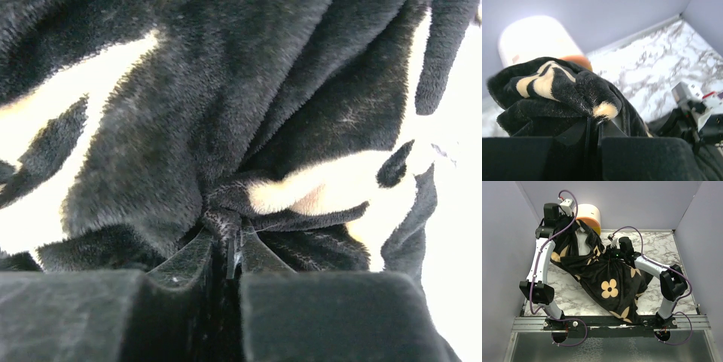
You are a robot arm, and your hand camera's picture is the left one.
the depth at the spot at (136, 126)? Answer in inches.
The spot at (136, 126) sits about 3.8 in away.
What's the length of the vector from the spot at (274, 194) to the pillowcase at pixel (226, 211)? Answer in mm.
About 21 mm apart.
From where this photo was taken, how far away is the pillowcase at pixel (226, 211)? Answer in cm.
It's 11.8 cm away.
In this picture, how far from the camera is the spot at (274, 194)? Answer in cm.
Its depth is about 12.1 cm.
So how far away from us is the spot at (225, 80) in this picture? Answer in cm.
I'd say 10.2 cm.
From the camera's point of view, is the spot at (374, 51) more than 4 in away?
Yes
